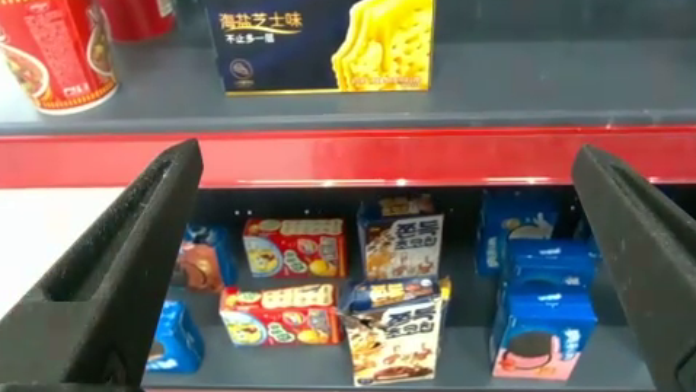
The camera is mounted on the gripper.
(1) What is the distance between the camera and the spot at pixel (x=328, y=372)?
A. 65 centimetres B. 129 centimetres
Solution: A
(2) In three-dimensional space, how far apart are the dark box @ (x=315, y=16) and the spot at pixel (x=498, y=166)?
A. 7 centimetres B. 17 centimetres C. 11 centimetres D. 4 centimetres
Solution: B
(3) Say the depth of the dark box @ (x=315, y=16).
A. 23 centimetres B. 34 centimetres
Solution: B
(4) Please tell me the depth of the spot at pixel (x=303, y=93) as seen from the camera.
A. 38 centimetres B. 70 centimetres
Solution: A
(5) Does the spot at pixel (x=105, y=161) fall at a range of less than 50 centimetres from the camera?
A. No B. Yes
Solution: B
(6) Looking at this photo, is the spot at pixel (x=498, y=166) or the spot at pixel (x=494, y=341) farther from where the picture was taken?
A. the spot at pixel (x=494, y=341) B. the spot at pixel (x=498, y=166)
Solution: A
(7) dist the spot at pixel (x=275, y=112) to the spot at pixel (x=171, y=351)?
A. 42 centimetres B. 26 centimetres
Solution: A
(8) The spot at pixel (x=171, y=351): less than 40 centimetres from camera?
A. No B. Yes
Solution: A
